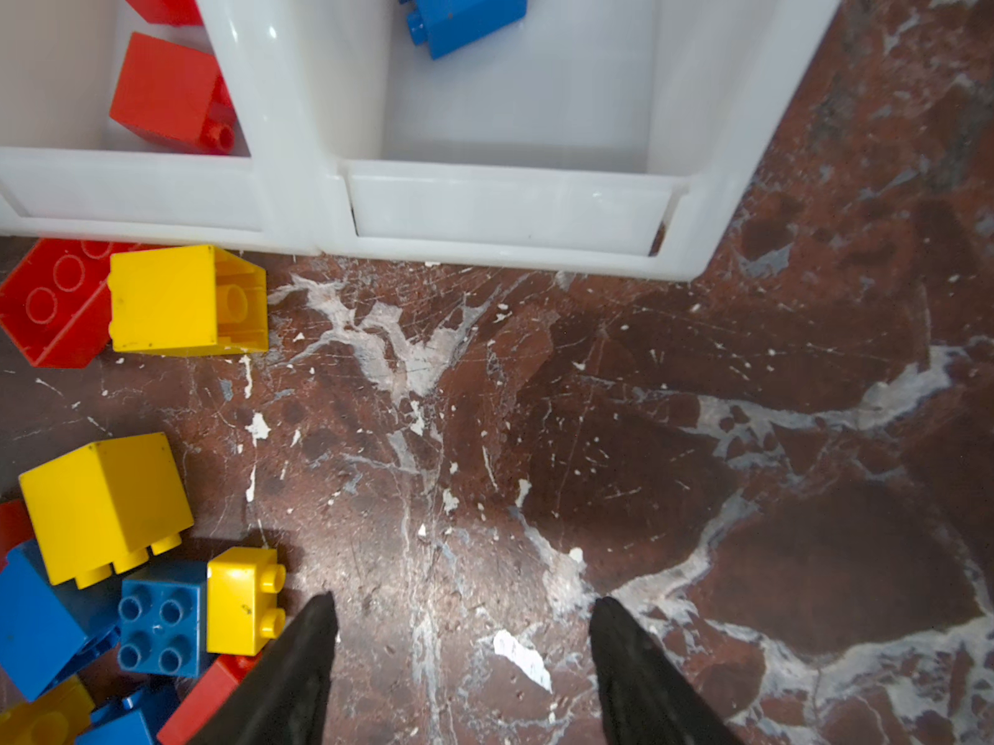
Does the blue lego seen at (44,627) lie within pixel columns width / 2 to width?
No.
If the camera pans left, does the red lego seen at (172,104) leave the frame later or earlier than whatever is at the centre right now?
Later.
